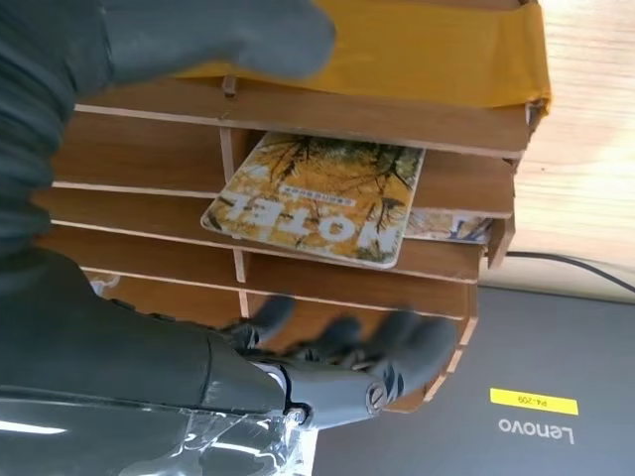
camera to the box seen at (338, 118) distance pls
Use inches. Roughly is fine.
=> 6 in or so.
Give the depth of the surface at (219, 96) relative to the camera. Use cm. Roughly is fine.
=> The camera is 15 cm from the surface at (219, 96).
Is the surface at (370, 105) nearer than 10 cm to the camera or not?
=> No
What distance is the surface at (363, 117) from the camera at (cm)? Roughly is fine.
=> The depth is 14 cm.
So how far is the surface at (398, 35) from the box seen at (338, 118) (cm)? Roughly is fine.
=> 4 cm or so.
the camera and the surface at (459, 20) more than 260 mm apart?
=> No
